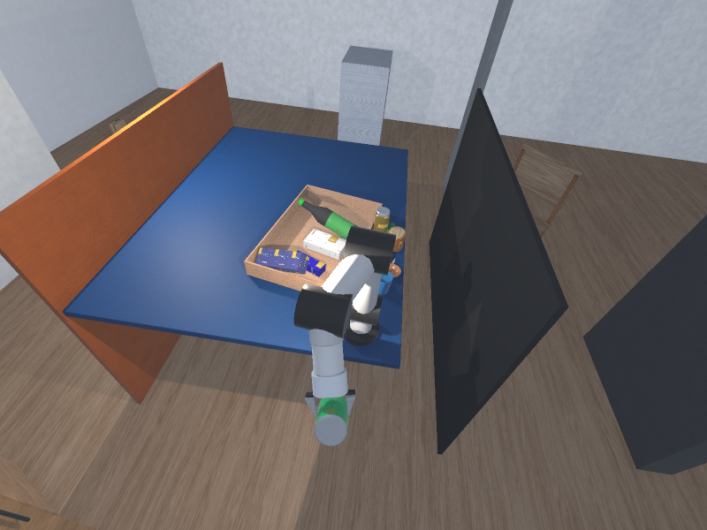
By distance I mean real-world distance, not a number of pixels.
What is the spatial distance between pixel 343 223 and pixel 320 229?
0.604 feet

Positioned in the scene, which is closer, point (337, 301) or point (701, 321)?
point (337, 301)

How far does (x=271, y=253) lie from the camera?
132.4 cm

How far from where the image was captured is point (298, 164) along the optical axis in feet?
6.568

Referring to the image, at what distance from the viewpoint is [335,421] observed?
2.445ft

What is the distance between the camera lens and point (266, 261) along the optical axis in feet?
4.333

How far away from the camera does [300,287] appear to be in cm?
131.5

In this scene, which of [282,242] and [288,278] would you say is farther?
[282,242]

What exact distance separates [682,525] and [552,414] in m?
0.626

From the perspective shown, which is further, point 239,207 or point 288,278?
point 239,207

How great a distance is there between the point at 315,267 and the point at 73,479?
1.418 m

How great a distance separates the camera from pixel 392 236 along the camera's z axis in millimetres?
802

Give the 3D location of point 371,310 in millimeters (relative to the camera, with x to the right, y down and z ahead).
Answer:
(57, 144, 1074)

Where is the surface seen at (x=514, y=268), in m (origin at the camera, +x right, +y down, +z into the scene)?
(0.528, 0.013, 1.110)

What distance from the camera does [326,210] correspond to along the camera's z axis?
1.461 metres

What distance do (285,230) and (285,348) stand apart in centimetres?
61.6

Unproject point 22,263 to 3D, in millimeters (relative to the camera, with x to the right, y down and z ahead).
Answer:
(-1000, -4, 1025)

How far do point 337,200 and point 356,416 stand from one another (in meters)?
1.119

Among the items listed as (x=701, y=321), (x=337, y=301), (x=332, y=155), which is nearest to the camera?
(x=337, y=301)

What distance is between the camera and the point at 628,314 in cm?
187.6

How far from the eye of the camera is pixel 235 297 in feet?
4.218

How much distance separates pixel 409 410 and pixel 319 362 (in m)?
1.245

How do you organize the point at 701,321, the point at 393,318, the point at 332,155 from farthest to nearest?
the point at 332,155 > the point at 701,321 > the point at 393,318
